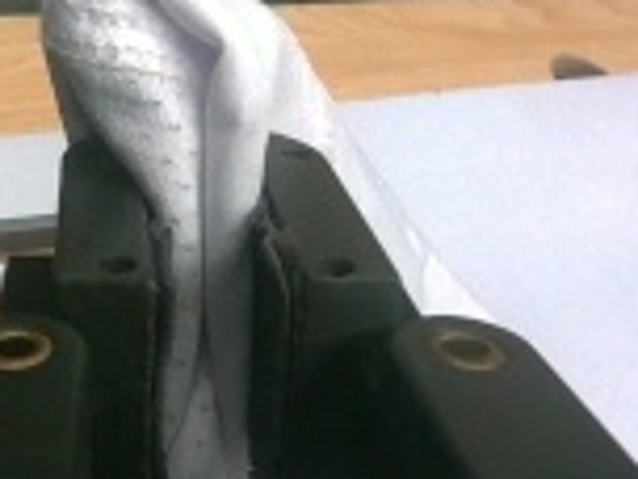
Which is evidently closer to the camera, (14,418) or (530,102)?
(14,418)

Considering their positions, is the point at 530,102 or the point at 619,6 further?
the point at 619,6

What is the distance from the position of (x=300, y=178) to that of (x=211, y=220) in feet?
0.036

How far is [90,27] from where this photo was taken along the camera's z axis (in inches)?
3.61

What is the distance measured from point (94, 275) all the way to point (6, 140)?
0.317 m

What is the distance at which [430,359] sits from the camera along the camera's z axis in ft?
0.242

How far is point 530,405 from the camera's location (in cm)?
7.0

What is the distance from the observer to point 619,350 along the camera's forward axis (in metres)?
0.445

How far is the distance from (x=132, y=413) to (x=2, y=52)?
0.393 metres

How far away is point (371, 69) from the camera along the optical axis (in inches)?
21.34

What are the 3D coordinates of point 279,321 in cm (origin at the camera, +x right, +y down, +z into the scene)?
(-0.4, 0.7, 8.3)

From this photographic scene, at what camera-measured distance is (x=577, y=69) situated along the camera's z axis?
24.77 inches

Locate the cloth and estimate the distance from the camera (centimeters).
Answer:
(169, 69), 9.3 centimeters

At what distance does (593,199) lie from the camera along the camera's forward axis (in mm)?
511

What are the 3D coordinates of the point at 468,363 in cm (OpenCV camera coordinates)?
(1.1, 0.9, 7.5)

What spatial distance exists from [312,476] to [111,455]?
0.059 ft

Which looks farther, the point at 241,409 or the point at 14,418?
the point at 241,409

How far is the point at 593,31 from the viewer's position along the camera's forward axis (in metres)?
0.671
